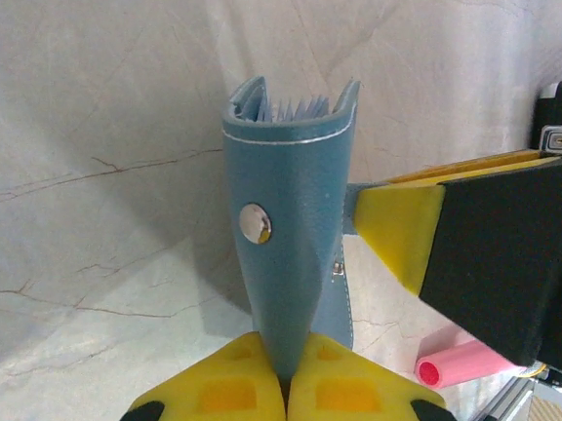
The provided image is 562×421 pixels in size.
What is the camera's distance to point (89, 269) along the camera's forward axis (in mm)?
106

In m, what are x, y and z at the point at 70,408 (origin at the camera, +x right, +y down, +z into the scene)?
(-0.061, 0.057, 0.109)

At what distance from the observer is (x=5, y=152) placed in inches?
3.51

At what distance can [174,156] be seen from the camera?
0.119 metres

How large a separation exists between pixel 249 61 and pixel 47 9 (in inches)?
2.40

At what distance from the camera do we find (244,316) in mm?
149

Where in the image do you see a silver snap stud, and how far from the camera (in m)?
(257, 223), 0.066 m

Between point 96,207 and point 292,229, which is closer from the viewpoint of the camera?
point 292,229

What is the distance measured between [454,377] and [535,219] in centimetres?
21.3

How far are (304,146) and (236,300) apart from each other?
0.097 meters

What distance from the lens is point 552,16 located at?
0.354m

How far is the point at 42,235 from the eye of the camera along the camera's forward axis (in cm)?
9.7

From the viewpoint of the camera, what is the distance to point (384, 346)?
232 millimetres

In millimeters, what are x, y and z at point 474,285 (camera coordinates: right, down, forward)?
(53, 21, 104)

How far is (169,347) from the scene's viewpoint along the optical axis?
12.8 centimetres

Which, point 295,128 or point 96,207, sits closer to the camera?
point 295,128

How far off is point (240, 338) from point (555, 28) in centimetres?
44.0

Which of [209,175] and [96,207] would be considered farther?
[209,175]
